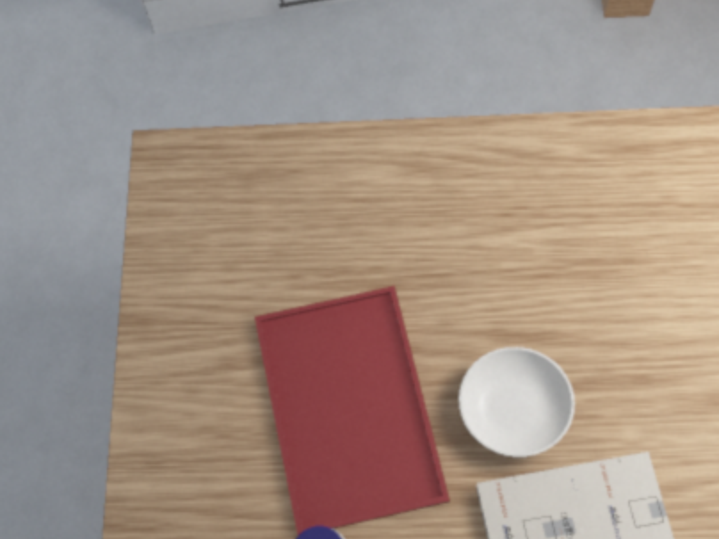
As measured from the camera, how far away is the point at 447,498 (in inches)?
51.50

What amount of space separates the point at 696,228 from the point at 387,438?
0.531 metres

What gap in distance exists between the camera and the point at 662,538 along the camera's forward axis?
126.8 cm

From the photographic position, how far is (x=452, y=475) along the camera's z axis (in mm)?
1331

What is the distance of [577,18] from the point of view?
2.702 m

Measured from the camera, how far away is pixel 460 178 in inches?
59.62

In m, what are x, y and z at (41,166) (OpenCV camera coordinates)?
(-0.793, -0.257, 2.589)

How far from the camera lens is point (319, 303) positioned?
1429 millimetres

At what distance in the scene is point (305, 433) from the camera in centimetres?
136.1

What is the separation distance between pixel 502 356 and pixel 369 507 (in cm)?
26.6

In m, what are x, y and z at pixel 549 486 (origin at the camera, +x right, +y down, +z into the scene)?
(0.240, 0.275, 1.301)

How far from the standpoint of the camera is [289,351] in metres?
1.410

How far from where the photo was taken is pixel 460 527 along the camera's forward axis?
4.275 ft

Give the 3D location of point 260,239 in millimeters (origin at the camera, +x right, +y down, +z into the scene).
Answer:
(-142, -43, 1487)
